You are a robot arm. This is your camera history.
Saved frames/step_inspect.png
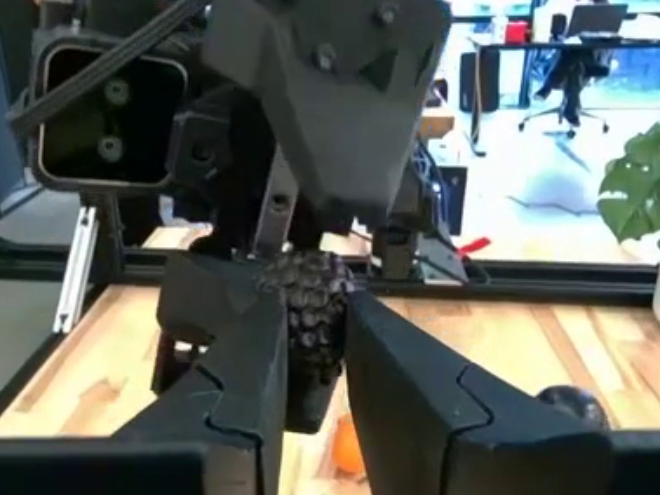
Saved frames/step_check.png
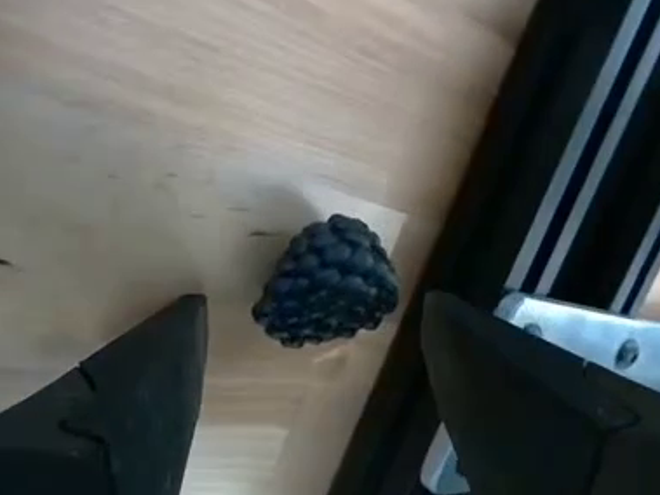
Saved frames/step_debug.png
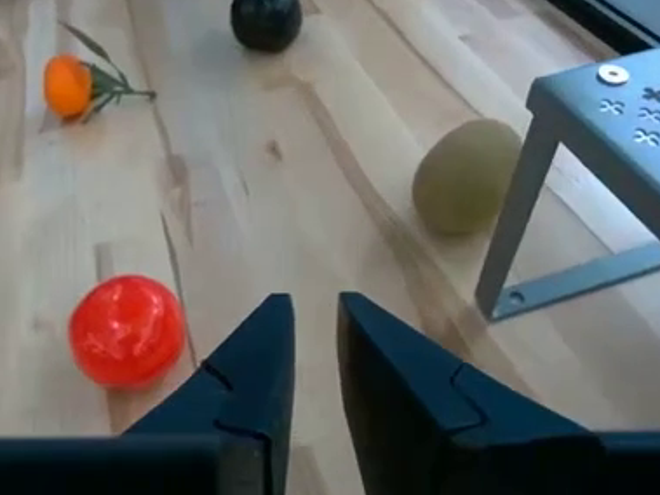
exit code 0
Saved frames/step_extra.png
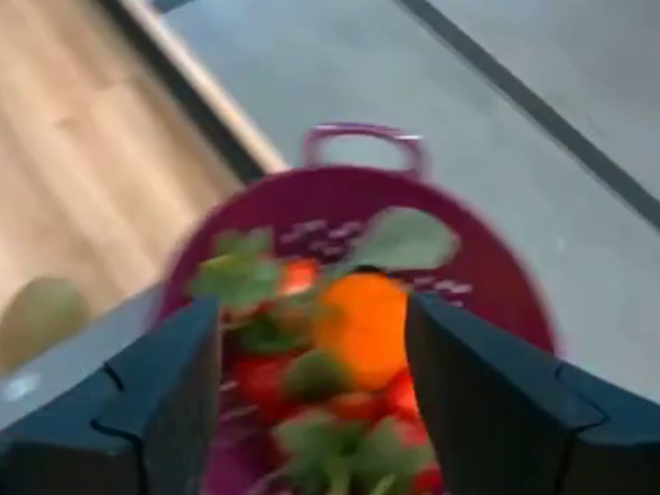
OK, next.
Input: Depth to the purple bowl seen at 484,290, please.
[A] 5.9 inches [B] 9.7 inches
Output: [B]
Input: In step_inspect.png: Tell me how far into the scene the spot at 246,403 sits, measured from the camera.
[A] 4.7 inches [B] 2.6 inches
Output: [B]
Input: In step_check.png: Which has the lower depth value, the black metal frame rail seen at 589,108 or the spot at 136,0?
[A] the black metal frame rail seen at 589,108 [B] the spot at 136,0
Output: [B]
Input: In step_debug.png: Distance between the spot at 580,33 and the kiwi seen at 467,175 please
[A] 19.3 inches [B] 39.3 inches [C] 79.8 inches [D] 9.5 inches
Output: [D]
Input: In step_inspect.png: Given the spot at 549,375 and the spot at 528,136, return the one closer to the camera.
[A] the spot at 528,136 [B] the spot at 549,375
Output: [B]
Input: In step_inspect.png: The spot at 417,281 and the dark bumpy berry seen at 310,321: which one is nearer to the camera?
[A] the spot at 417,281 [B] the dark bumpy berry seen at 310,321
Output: [B]
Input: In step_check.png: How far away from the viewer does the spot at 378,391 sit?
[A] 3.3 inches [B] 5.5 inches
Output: [B]
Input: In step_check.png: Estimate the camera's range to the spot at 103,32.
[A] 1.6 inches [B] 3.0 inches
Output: [B]
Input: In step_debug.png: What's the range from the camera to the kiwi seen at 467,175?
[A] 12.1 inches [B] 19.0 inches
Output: [A]
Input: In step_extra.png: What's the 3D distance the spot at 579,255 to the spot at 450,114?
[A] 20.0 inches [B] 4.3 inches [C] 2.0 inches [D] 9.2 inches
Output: [A]
